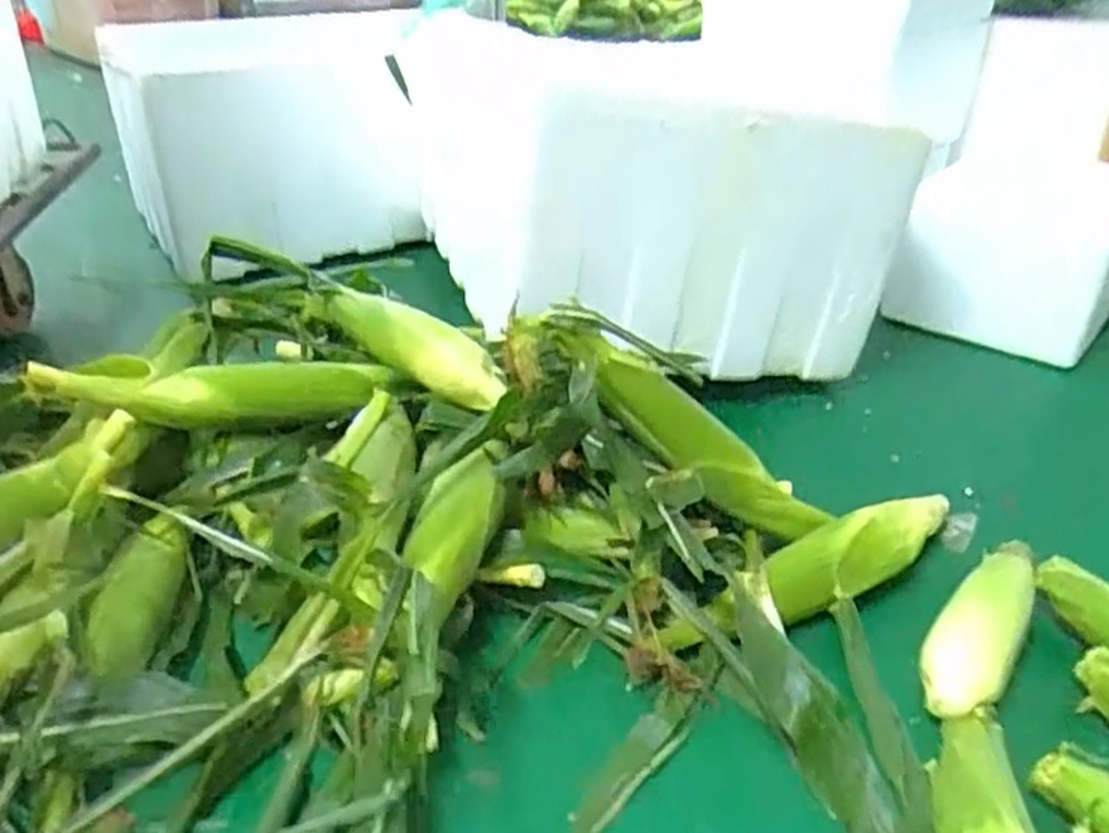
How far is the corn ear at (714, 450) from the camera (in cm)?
76.3
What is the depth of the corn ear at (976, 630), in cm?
70.9
